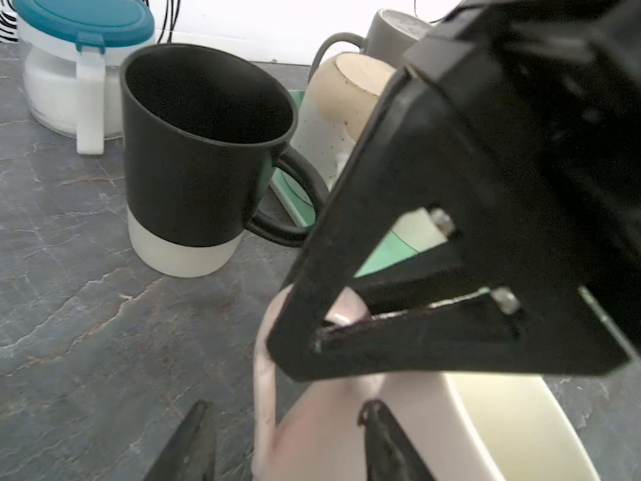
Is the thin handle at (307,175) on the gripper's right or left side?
From the hand's current position, the thin handle at (307,175) is to the right.

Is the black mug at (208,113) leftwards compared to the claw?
Yes.

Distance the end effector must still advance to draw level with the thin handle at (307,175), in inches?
Ignoring sideways offset, the thin handle at (307,175) is ahead of the fingertips along the gripper's pointing direction by 4.8 inches.

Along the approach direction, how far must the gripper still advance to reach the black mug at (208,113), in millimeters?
In the gripper's forward direction, the gap from the tips to the black mug at (208,113) measures 184 millimeters.

